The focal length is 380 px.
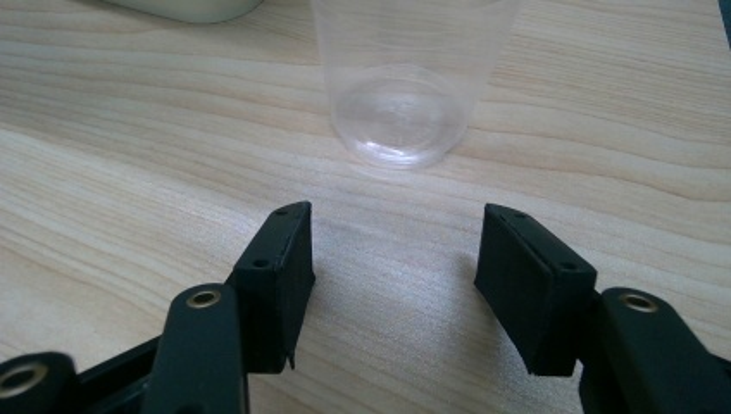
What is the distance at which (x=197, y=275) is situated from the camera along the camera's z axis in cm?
11.0

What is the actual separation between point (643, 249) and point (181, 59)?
187mm

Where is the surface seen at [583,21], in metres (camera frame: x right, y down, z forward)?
(0.104, -0.088, 0.175)

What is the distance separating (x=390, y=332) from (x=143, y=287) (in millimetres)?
72

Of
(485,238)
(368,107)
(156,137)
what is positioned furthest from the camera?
(156,137)

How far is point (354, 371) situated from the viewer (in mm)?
98

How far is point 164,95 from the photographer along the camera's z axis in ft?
0.484

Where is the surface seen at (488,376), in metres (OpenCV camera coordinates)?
(0.033, 0.044, 0.097)

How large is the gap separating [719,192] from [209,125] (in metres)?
0.182

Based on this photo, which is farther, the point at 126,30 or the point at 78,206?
the point at 126,30

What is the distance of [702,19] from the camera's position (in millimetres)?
177

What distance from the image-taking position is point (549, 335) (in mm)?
69

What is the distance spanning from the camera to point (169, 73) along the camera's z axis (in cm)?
15.5

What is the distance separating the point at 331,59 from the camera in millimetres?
106

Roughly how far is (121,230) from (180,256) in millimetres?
22

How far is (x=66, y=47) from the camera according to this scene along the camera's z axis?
0.163 metres

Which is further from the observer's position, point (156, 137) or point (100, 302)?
point (156, 137)
